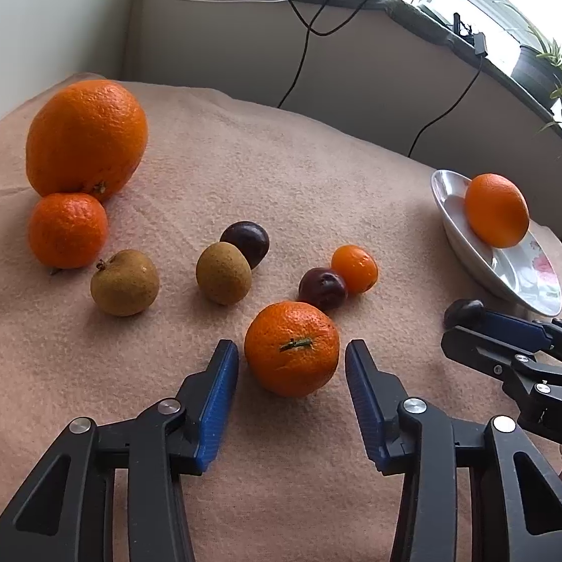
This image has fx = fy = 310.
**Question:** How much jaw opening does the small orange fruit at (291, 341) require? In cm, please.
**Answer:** Somewhere near 3.5 centimetres.

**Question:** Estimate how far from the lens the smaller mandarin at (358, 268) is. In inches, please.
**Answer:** Roughly 6.3 inches.

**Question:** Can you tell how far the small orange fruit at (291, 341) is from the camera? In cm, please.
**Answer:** It's about 10.4 centimetres away.

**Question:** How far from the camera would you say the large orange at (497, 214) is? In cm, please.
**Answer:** Depth: 23.3 centimetres.

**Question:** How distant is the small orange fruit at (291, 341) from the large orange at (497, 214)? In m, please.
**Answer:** It's about 0.239 metres.

